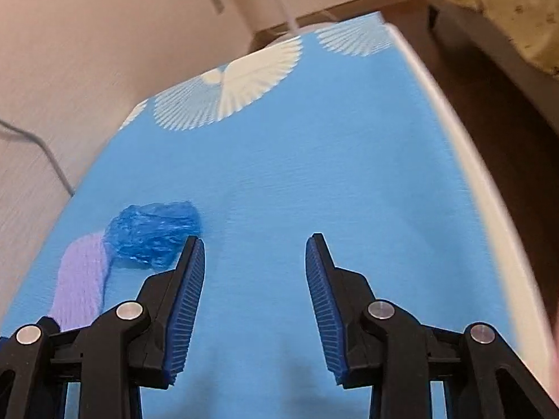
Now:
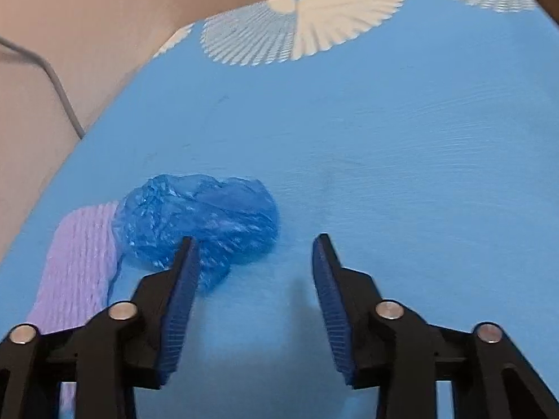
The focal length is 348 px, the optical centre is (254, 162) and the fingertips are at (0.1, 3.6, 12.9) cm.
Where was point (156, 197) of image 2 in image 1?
[129, 217]
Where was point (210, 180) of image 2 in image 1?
[161, 205]
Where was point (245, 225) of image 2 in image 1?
[180, 226]
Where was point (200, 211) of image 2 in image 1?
[155, 221]
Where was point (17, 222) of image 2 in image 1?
[31, 258]
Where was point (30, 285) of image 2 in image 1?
[45, 299]
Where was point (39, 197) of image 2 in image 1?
[46, 239]
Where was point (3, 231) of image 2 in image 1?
[21, 265]
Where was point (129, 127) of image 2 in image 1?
[107, 183]
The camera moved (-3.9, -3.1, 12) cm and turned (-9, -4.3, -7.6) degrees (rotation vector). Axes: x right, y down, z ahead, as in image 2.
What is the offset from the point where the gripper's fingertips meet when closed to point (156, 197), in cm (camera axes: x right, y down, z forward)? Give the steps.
Match in image 1: (129, 217)
Lens distortion: small
Corrected for the turn = (129, 217) rotated by (9, 4.3, 7.6) degrees = (156, 147)
Parallax in y = 147 - 197 = -50 px
Pixels from centre = 147 - 162 = -15 px
Depth = (focal length * move down - pixels from centre * move ahead) / parallax = (348 * (-3.1) - (-15) * 12) / (-50) = (-1078.8 - (-180)) / (-50) = -898.8 / (-50) = 18.0 cm
Right of the camera = (x - centre x) * depth / focal length = (156 - 254) * 18.0 / 348 = -5.1 cm
Down from the camera = (y - centre y) * depth / focal length = (197 - 162) * 18.0 / 348 = 1.8 cm
From the fingertips = (right, down, depth) - fingertips = (-5.1, 1.8, 18.0) - (0.1, 3.6, 12.9) = (-5.2, -1.8, 5.1) cm
Would the fingertips close on that exact spot? no
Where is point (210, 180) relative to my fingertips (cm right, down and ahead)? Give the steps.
Match in image 1: (161, 205)
Lens distortion: small
Corrected for the turn = (161, 205) rotated by (9, 4.3, 7.6) degrees = (188, 139)
Parallax in y = 139 - 180 = -41 px
Pixels from centre = 139 - 162 = -23 px
Depth = (focal length * move down - pixels from centre * move ahead) / parallax = (348 * (-3.1) - (-23) * 12) / (-41) = (-1078.8 - (-276)) / (-41) = -802.8 / (-41) = 19.6 cm
Right of the camera = (x - centre x) * depth / focal length = (210 - 254) * 19.6 / 348 = -2.5 cm
Down from the camera = (y - centre y) * depth / focal length = (180 - 162) * 19.6 / 348 = 1.0 cm
From the fingertips = (right, down, depth) - fingertips = (-2.5, 1.0, 19.6) - (0.1, 3.6, 12.9) = (-2.6, -2.6, 6.7) cm
Would the fingertips close on that exact spot? no
